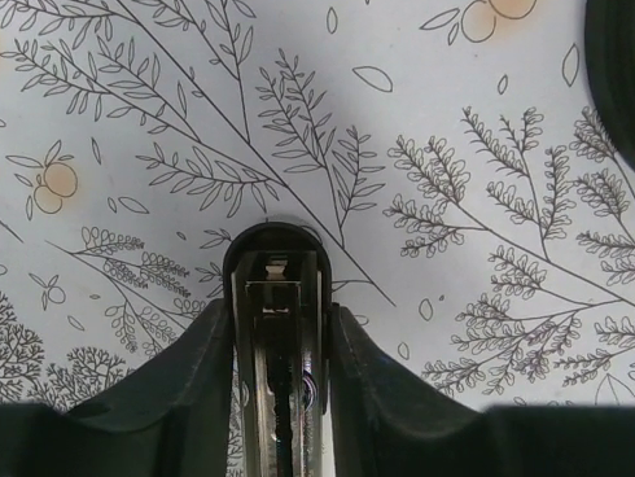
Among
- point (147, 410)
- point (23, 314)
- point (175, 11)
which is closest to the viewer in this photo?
point (147, 410)

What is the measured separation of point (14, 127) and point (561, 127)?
151 mm

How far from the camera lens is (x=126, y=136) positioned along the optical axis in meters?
0.139

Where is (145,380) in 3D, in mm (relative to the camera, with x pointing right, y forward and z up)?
(-29, 85, -24)

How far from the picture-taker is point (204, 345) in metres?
0.105

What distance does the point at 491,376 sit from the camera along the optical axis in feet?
0.534

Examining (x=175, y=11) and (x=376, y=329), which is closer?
(x=175, y=11)

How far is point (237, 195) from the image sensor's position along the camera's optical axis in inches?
5.70

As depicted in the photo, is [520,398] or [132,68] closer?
[132,68]

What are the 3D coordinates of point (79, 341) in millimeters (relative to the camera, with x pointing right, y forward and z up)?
(-76, 157, -33)

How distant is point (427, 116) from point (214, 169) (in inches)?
2.36

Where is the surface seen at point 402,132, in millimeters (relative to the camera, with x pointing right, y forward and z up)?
(23, 141, 29)

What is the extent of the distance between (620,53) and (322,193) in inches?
3.15

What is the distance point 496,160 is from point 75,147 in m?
0.117

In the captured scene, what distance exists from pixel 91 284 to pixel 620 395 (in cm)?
17.1

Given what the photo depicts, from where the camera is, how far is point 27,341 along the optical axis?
15.7 centimetres

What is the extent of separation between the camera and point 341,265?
5.95 inches

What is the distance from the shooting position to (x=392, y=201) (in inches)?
5.75

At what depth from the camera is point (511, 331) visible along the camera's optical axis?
0.158 m

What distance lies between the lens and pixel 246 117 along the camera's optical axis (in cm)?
13.9

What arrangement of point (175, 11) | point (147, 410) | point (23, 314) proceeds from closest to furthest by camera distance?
point (147, 410) → point (175, 11) → point (23, 314)

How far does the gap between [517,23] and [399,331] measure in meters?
0.090
